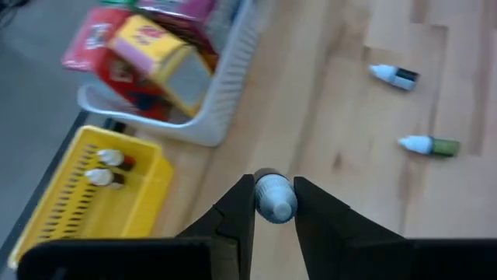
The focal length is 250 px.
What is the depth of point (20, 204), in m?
1.354
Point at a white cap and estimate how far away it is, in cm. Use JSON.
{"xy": [101, 177], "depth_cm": 27.8}
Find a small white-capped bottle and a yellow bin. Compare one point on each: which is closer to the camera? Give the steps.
Small white-capped bottle: pixel (399, 77), depth ≈ 26.9 cm
Yellow bin: pixel (83, 210), depth ≈ 29.7 cm
Depths: 26.9 < 29.7
Answer: small white-capped bottle
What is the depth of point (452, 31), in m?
0.291
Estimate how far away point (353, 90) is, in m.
0.291
